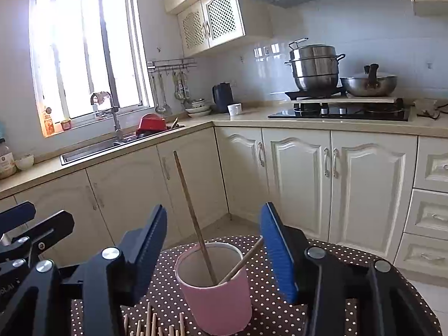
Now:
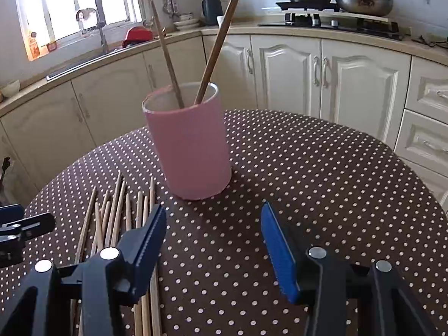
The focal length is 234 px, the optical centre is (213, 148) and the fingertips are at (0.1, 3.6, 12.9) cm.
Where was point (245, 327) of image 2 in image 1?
out of view
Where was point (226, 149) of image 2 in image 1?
[247, 287]
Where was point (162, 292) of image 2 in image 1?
out of view
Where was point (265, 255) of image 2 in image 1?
out of view
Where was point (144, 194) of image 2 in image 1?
[174, 328]
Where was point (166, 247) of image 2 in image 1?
out of view
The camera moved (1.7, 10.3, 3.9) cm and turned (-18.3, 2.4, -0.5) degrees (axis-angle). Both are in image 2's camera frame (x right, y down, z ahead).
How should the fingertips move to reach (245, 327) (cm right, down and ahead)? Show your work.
Same point in image 1: out of view, so can't triangulate
Depth by eye ≈ 13.4 cm
Right of the camera ≈ 2.3 cm
Down from the camera ≈ 13.2 cm
Offset = (right, down, depth) - fingertips = (2.3, 13.2, 13.4) - (0.1, 3.6, 12.9) = (2.2, 9.6, 0.5) cm
If I closed now, would that point be between the fingertips? no
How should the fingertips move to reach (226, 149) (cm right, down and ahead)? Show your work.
Same point in image 1: (247, 287)
Lens distortion: too large to triangulate
Depth by eye ≈ 25.8 cm
Right of the camera = (x - centre x) * depth / focal length = (226 - 213) * 25.8 / 234 = 1.4 cm
Down from the camera = (y - centre y) * depth / focal length = (149 - 148) * 25.8 / 234 = 0.1 cm
Offset = (right, down, depth) - fingertips = (1.4, 0.1, 25.8) - (0.1, 3.6, 12.9) = (1.3, -3.5, 12.9) cm
If I closed now, would that point be between the fingertips? no
